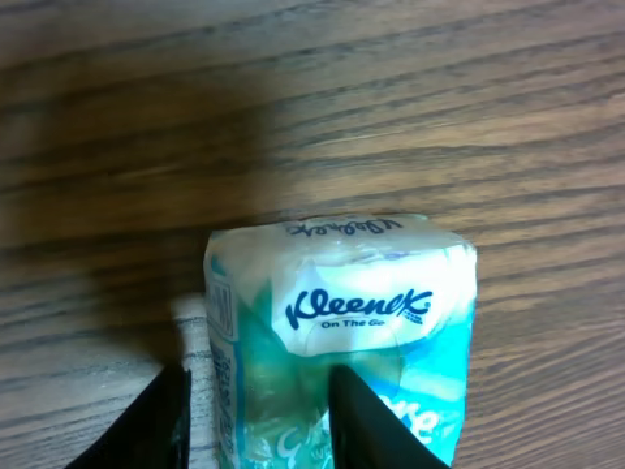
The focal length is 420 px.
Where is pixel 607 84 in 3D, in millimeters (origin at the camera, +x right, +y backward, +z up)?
(71, -108, 36)

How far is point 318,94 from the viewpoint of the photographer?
0.087m

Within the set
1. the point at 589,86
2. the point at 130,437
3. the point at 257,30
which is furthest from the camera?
the point at 589,86

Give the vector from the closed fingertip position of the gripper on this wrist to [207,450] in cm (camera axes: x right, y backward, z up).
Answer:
(-1.8, -1.5, -2.3)

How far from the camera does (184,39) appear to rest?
0.076 metres

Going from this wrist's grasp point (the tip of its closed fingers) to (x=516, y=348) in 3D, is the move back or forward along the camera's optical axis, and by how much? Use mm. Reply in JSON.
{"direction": "forward", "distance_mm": 36}

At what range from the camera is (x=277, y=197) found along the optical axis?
3.61 inches

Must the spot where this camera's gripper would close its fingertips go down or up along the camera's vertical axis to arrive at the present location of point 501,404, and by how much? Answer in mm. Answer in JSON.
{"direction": "down", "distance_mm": 19}

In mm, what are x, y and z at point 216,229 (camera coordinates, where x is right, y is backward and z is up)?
(-21, -90, 1)

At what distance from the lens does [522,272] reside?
0.121 meters

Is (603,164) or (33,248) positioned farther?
(603,164)

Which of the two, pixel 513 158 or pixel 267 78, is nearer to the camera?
pixel 267 78

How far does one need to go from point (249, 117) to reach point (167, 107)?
1.6 cm

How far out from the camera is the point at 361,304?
8.1cm

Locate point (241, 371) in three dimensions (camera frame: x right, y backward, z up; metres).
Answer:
(-0.014, -0.080, -0.026)

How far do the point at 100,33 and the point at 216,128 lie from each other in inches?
1.03

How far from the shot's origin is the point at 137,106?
7.7 centimetres

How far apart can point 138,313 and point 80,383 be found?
22 millimetres

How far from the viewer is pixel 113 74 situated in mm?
74

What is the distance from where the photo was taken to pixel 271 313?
0.078 meters

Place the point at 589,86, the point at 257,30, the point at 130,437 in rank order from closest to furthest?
the point at 130,437 → the point at 257,30 → the point at 589,86

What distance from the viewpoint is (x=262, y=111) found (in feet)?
0.278

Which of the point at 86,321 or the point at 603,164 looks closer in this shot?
the point at 86,321

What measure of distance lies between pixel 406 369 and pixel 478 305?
0.139ft

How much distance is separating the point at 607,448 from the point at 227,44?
0.186 meters

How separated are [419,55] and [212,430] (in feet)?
0.336

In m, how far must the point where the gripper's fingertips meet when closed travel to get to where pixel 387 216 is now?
0.047
